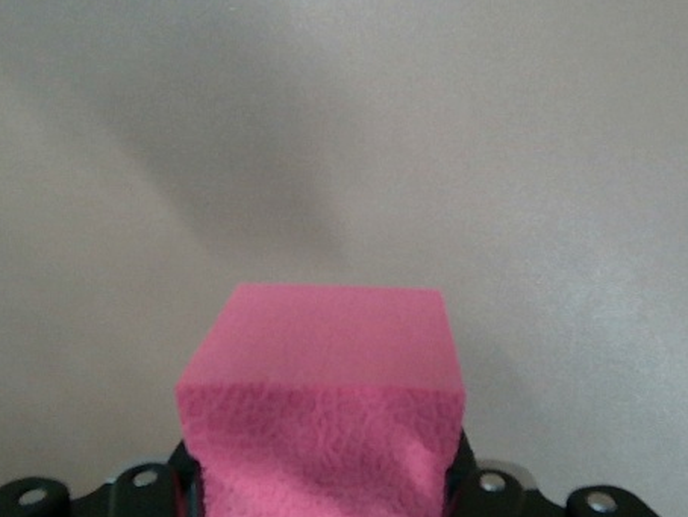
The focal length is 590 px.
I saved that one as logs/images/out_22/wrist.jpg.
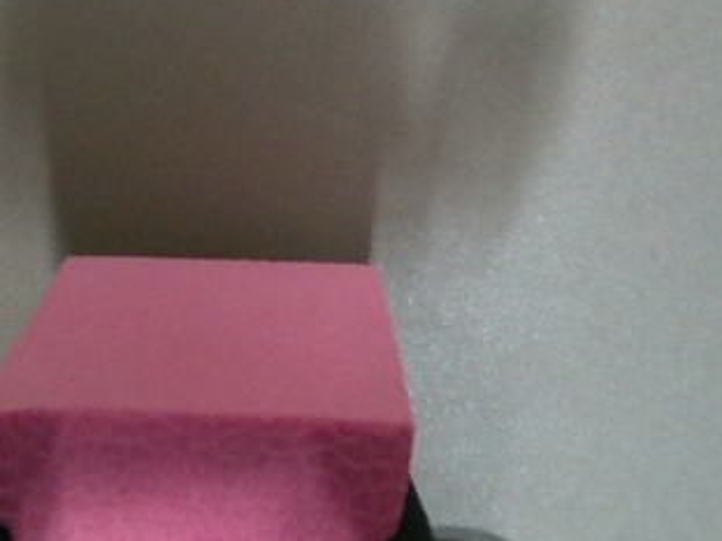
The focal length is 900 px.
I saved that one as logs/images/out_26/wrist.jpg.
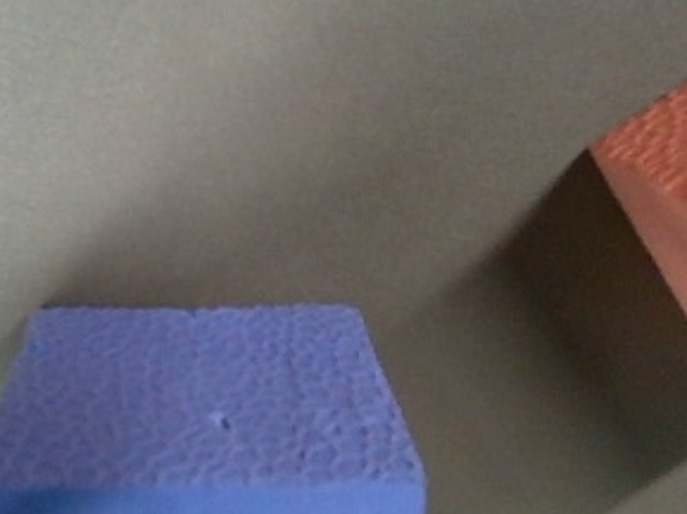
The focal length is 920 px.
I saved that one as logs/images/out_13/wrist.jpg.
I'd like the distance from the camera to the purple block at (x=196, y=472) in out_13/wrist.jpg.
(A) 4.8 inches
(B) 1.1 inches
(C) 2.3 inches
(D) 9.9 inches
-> (A)
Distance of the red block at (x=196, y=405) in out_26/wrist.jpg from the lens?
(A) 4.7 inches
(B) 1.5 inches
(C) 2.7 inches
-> (A)
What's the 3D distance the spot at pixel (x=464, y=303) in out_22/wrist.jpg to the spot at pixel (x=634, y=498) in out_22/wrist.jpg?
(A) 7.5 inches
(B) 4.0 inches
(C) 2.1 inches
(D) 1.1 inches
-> (A)
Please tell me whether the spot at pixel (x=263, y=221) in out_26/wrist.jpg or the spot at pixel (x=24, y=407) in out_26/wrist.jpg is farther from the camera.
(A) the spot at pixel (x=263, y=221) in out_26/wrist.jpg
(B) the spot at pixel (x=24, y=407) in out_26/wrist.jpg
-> (A)
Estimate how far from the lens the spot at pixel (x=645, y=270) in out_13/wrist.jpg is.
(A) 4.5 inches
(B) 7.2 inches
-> (B)
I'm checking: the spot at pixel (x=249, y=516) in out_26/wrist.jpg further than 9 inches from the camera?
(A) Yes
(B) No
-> (B)
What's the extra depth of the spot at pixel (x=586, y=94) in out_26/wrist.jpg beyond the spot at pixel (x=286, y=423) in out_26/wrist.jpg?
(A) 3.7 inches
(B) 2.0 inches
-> (B)
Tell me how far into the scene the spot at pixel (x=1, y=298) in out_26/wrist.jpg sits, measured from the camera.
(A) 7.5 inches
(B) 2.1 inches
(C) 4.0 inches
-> (A)
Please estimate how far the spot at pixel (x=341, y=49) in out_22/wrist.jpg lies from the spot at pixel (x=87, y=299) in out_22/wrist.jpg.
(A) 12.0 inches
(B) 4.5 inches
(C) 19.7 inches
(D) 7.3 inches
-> (D)
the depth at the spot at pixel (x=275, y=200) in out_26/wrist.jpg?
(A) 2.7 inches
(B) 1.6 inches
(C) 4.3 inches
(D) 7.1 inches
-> (D)
